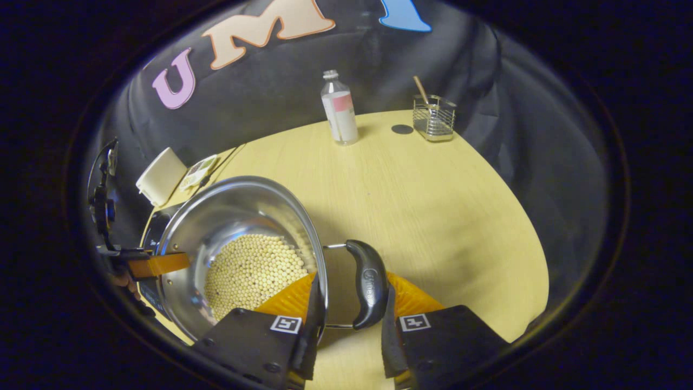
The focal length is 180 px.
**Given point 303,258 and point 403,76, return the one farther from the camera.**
point 403,76

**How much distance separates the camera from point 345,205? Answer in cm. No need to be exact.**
27

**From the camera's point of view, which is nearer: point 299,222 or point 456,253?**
point 299,222

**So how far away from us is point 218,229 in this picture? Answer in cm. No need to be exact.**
22

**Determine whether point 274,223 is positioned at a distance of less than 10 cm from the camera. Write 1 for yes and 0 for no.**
0

